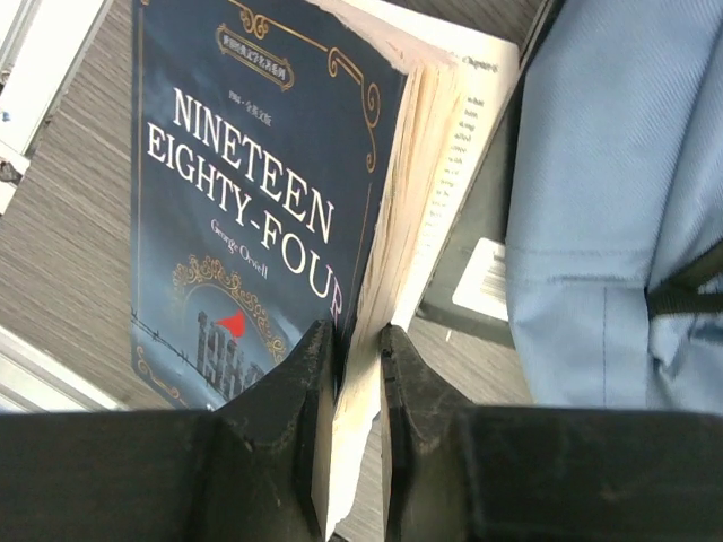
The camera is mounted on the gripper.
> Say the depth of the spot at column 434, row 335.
26.3 centimetres.
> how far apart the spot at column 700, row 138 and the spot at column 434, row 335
Looks like 14.8 centimetres.
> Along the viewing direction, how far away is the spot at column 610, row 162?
About 17.5 centimetres.
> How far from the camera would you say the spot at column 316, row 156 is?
It's roughly 12.5 centimetres from the lens.
